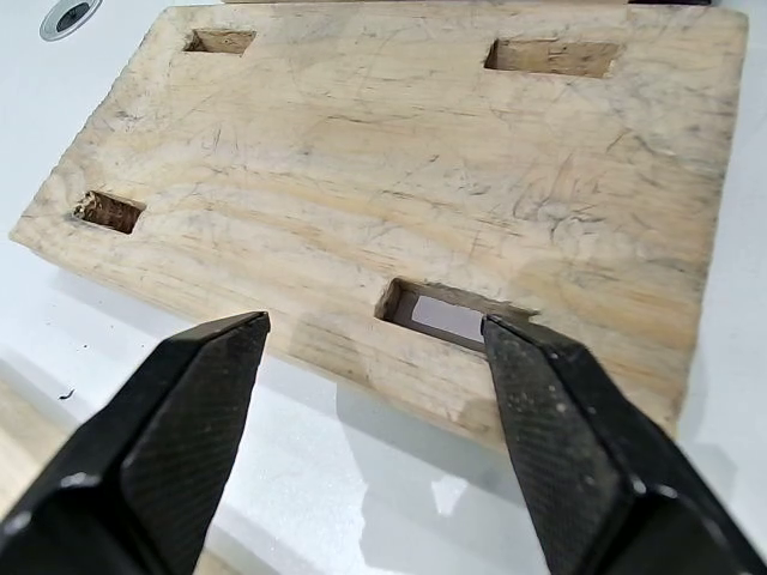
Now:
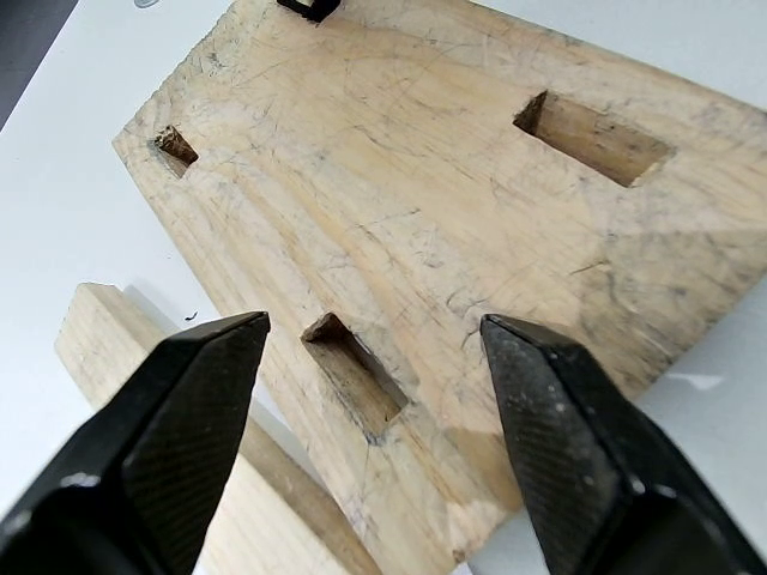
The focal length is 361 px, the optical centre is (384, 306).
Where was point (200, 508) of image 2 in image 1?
on the gripper
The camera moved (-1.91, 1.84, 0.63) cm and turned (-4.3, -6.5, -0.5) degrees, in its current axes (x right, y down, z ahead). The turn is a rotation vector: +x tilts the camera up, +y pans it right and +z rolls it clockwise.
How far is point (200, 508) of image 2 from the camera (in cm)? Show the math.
Match in image 1: it moves with the camera, so can't triangulate
Estimated depth ≈ 6.8 cm
